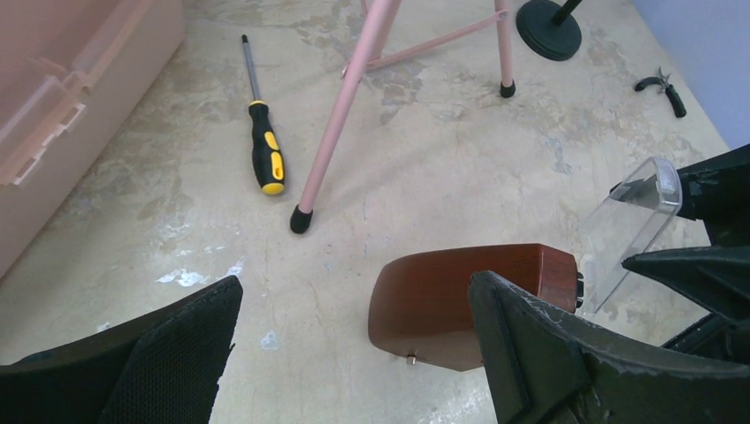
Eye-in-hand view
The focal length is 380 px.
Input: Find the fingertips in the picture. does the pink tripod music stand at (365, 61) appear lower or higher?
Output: higher
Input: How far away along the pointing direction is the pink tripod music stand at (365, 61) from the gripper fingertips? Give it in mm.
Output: 198mm
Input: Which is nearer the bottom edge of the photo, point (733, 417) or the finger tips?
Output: point (733, 417)
